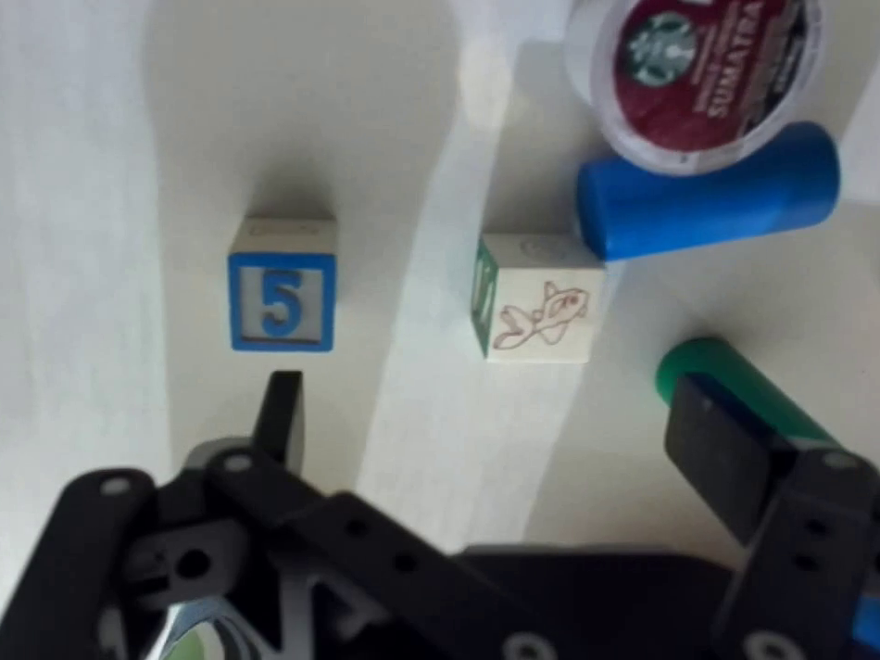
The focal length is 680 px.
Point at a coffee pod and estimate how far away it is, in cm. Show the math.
Pixel: (694, 70)
Opposite edges: (589, 84), (806, 84)
Size in pixels = 806 - 589 = 217 px
True size ≈ 4.7 cm
Depth = focal length × true size / size in pixels = 680 × 4.7 / 217 = 14.7 cm
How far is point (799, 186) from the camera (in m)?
0.173
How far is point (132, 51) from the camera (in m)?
0.185
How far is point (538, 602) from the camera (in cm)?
8.5
